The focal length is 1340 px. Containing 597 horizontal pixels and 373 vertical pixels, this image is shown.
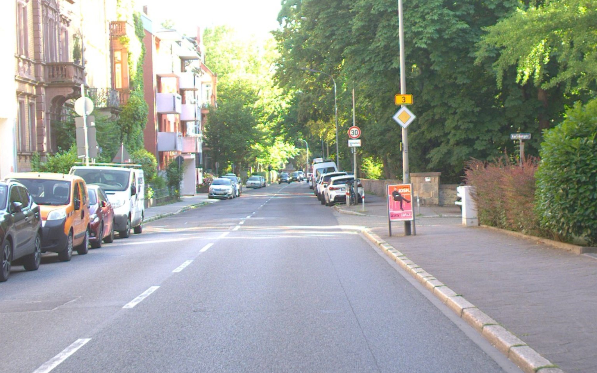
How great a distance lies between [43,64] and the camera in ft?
171

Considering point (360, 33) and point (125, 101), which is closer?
point (360, 33)

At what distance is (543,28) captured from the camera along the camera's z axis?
137 feet

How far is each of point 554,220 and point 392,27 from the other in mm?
31510

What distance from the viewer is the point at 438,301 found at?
658 inches

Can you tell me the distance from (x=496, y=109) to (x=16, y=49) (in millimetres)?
26458

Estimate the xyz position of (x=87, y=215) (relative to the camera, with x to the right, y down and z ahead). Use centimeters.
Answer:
(-422, 59, 2687)

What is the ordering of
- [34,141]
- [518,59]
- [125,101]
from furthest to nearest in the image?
[125,101] > [34,141] > [518,59]

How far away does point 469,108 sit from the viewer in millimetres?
56677

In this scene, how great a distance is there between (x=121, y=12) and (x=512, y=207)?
157 ft

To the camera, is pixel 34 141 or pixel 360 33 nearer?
pixel 34 141

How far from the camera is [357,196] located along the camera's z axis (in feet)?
190

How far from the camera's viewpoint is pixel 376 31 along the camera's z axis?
58719 mm

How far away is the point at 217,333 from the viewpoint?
1295cm

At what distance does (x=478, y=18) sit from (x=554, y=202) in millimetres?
31336

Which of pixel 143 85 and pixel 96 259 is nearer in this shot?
pixel 96 259

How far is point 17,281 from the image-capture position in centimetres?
2103

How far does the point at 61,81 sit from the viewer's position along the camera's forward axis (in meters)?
53.9

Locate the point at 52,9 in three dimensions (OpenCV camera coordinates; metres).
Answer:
(-9.81, -7.02, 53.43)

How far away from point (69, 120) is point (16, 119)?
7543 millimetres

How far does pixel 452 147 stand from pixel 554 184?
3484cm

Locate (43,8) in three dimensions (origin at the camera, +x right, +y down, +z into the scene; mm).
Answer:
(-10028, -6945, 52699)

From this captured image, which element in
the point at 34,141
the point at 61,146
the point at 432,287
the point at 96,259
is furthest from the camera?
the point at 61,146
